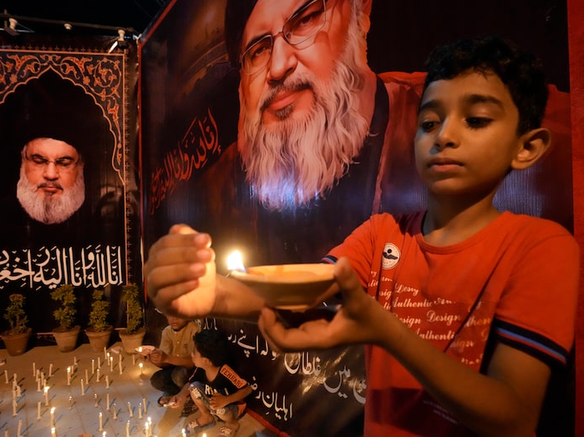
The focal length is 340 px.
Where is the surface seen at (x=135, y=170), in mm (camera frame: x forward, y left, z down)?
(6046, 2795, -859)

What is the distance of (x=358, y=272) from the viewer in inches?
51.5

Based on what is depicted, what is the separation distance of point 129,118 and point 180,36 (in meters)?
2.04

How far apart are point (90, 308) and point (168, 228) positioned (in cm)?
230

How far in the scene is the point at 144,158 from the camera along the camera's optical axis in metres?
5.96

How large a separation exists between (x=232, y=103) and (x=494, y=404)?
352cm

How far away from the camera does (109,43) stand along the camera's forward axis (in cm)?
583

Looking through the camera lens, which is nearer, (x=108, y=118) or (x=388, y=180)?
(x=388, y=180)

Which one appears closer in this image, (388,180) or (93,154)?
(388,180)

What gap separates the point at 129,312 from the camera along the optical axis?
227 inches

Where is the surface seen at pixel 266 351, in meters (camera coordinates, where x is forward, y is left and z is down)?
(3.31, 0.25, 1.29)

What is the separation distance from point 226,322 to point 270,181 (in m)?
1.75

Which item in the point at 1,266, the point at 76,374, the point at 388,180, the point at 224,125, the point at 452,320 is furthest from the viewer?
the point at 1,266

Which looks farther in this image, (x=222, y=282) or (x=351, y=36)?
(x=351, y=36)

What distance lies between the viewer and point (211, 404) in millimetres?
3226

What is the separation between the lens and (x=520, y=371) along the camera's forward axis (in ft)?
2.67

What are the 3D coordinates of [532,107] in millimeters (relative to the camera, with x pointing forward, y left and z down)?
(1033, -708, -327)

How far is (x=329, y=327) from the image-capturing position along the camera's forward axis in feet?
2.73

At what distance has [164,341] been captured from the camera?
4.31 metres

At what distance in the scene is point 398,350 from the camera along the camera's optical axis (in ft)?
2.62

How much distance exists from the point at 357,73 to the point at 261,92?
1.17 m

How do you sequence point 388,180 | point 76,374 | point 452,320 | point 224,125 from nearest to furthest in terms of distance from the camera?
point 452,320 < point 388,180 < point 224,125 < point 76,374

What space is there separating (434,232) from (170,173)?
4562 mm
